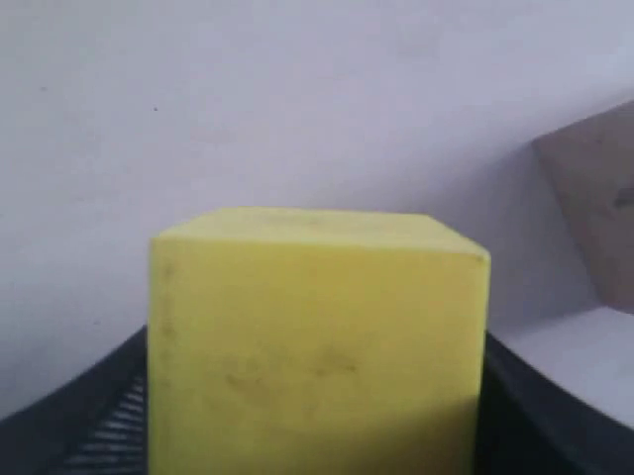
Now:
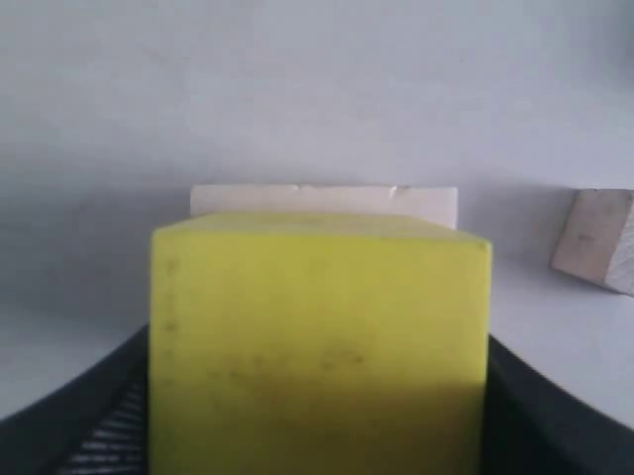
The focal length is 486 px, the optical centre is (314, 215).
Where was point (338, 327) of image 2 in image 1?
moved
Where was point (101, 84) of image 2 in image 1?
[366, 99]
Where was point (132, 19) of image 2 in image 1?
[369, 28]
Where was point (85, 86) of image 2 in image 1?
[353, 107]
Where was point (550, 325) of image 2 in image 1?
out of view
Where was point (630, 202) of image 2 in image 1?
out of view
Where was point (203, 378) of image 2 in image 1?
moved
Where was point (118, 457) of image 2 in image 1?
on the gripper
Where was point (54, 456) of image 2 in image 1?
on the gripper
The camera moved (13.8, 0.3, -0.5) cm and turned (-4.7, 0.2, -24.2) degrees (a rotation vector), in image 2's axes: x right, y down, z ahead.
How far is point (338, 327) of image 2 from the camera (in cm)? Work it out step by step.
Same point in image 1: it moved, so can't triangulate
Depth by eye ≈ 8.0 cm
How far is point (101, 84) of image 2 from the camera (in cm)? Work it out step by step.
Same point in image 1: (366, 99)
Lens distortion: small
With the camera's turn undone = (366, 99) rotated by (4.7, -0.2, 24.2) degrees = (418, 89)
Parallax in x = 418 - 101 = 317 px
Pixels from centre = 418 - 314 = 104 px
Depth = (focal length · move right - pixels from centre · move ahead) / parallax = (486 · 13.8 - 104 · (-0.5)) / 317 = (6706.8 - (-52)) / 317 = 6758.8 / 317 = 21.3 cm
